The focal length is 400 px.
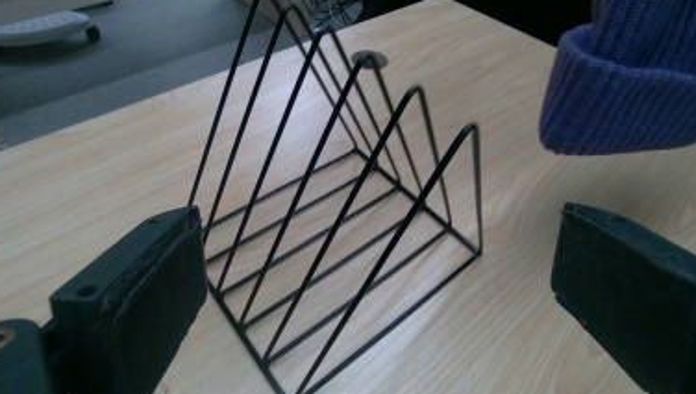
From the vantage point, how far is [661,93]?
23.2 centimetres

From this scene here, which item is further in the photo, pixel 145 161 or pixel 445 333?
pixel 145 161

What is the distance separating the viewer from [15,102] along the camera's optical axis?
1.31 metres

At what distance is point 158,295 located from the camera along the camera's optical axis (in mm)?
70

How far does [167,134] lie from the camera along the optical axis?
16.05 inches

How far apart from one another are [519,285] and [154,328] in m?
0.30

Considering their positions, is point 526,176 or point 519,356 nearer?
point 519,356

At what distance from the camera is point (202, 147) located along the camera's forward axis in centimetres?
39.8

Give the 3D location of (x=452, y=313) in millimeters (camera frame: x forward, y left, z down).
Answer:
(300, -77, 87)

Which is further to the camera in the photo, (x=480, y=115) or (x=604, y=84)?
(x=480, y=115)

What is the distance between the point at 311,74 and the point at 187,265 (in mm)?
448

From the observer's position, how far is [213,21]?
5.792 ft

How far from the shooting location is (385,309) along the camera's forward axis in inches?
11.73

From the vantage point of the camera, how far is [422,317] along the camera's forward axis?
296 mm

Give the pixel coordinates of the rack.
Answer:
(343, 221)

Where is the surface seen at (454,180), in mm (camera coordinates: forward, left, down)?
(393, -103, -16)

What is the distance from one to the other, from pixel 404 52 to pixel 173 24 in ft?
5.07

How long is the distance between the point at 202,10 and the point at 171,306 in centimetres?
206.1
